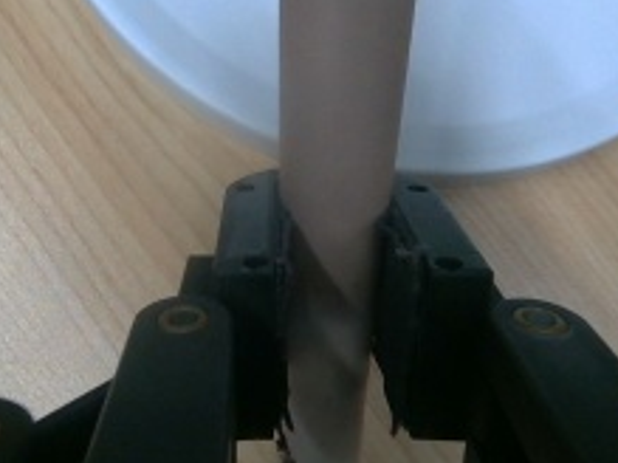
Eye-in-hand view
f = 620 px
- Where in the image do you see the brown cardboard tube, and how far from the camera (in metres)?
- x=354, y=71, 0.074m
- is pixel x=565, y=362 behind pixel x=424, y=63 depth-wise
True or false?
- False
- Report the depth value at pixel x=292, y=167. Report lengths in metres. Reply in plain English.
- From the lens, pixel x=292, y=167 is about 0.085m away.
